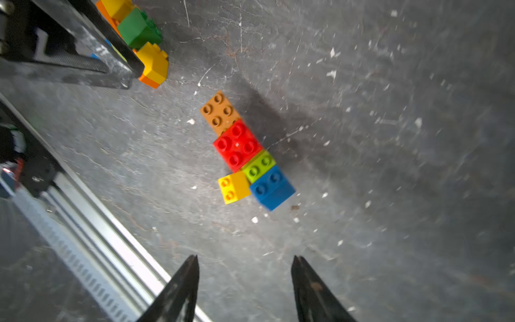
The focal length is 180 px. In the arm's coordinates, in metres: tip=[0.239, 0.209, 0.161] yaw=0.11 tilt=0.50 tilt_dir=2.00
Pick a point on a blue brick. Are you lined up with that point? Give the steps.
Blue brick: at (272, 189)
Where the gripper would land: (267, 202)
Gap right in the picture ≈ 0.009 m
Gap up in the picture ≈ 0.027 m
Picture right, in the arm's axes = (cos(yaw), sin(yaw)) = (cos(0.11), sin(0.11)) = (0.994, 0.110)
Picture up, in the arm's axes = (-sin(yaw), cos(yaw)) = (-0.110, 0.994)
Move = gap right × picture right + gap up × picture up = 0.009 × (0.994, 0.110) + 0.027 × (-0.110, 0.994) = (0.006, 0.028) m
Target = tip + move = (0.239, 0.209) + (0.006, 0.028) = (0.245, 0.237) m
Length of the move = √(0.006² + 0.028²) = 0.029 m
Lined up (within 0.02 m)? 0.029 ≥ 0.02, so no
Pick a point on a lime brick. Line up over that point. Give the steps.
Lime brick: at (259, 165)
Where the gripper would land: (267, 202)
Gap right in the picture ≈ -0.002 m
Gap up in the picture ≈ 0.047 m
Picture right, in the arm's axes = (cos(yaw), sin(yaw)) = (cos(0.11), sin(0.11)) = (0.994, 0.110)
Picture up, in the arm's axes = (-sin(yaw), cos(yaw)) = (-0.110, 0.994)
Move = gap right × picture right + gap up × picture up = -0.002 × (0.994, 0.110) + 0.047 × (-0.110, 0.994) = (-0.007, 0.046) m
Target = tip + move = (0.239, 0.209) + (-0.007, 0.046) = (0.232, 0.255) m
Length of the move = √((-0.007)² + 0.046²) = 0.047 m
Lined up before moving (within 0.02 m)? 0.047 ≥ 0.02, so no
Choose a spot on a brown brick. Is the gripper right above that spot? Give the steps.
Brown brick: at (220, 111)
Where the gripper would land: (267, 202)
Gap right in the picture ≈ -0.047 m
Gap up in the picture ≈ 0.101 m
Picture right, in the arm's axes = (cos(yaw), sin(yaw)) = (cos(0.11), sin(0.11)) = (0.994, 0.110)
Picture up, in the arm's axes = (-sin(yaw), cos(yaw)) = (-0.110, 0.994)
Move = gap right × picture right + gap up × picture up = -0.047 × (0.994, 0.110) + 0.101 × (-0.110, 0.994) = (-0.058, 0.095) m
Target = tip + move = (0.239, 0.209) + (-0.058, 0.095) = (0.181, 0.304) m
Length of the move = √((-0.058)² + 0.095²) = 0.111 m
Lined up (within 0.02 m)? 0.111 ≥ 0.02, so no
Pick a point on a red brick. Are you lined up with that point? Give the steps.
Red brick: at (237, 145)
Where the gripper would land: (267, 202)
Gap right in the picture ≈ -0.020 m
Gap up in the picture ≈ 0.064 m
Picture right, in the arm's axes = (cos(yaw), sin(yaw)) = (cos(0.11), sin(0.11)) = (0.994, 0.110)
Picture up, in the arm's axes = (-sin(yaw), cos(yaw)) = (-0.110, 0.994)
Move = gap right × picture right + gap up × picture up = -0.020 × (0.994, 0.110) + 0.064 × (-0.110, 0.994) = (-0.027, 0.061) m
Target = tip + move = (0.239, 0.209) + (-0.027, 0.061) = (0.212, 0.270) m
Length of the move = √((-0.027)² + 0.061²) = 0.067 m
Lined up (within 0.02 m)? 0.067 ≥ 0.02, so no
